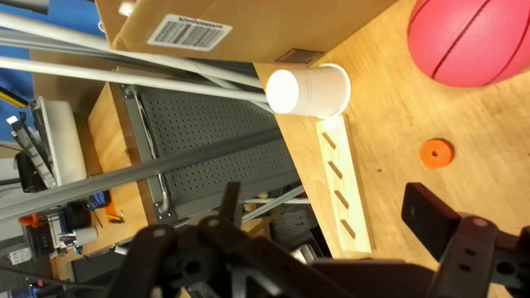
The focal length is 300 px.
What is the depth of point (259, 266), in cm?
8.5
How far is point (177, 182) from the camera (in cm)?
101.4
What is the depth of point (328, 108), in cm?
44.4
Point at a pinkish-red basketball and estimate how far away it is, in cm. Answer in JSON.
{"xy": [468, 34], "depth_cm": 25.5}
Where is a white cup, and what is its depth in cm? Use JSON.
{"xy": [309, 91], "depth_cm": 40.2}
